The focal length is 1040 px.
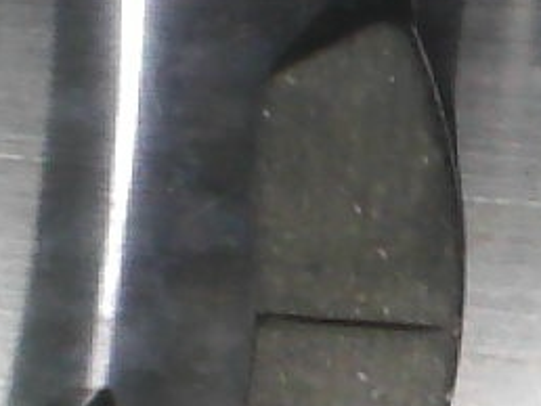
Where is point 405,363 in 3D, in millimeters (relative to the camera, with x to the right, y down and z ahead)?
(23, 27, 174)

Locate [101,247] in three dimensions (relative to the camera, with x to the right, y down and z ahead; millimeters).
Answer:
(-30, 8, 191)

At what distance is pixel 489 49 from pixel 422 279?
0.134ft

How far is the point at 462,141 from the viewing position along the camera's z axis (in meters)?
0.17

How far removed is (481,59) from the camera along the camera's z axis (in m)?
0.17

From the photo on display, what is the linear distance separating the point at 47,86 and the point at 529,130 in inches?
3.35

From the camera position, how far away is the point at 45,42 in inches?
7.37

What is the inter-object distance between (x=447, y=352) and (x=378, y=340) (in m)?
0.01

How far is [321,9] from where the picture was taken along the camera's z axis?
177 mm

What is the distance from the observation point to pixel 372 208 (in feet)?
0.56

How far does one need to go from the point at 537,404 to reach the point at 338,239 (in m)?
0.05

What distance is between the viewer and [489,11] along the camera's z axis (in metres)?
0.17

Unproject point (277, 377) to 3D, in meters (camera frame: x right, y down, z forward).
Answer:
(0.001, 0.030, 0.180)

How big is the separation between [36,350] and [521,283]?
0.293ft

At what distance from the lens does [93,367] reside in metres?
0.20

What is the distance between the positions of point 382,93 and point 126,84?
4.7cm

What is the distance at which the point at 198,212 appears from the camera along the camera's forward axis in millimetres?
187

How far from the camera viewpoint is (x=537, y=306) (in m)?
0.18
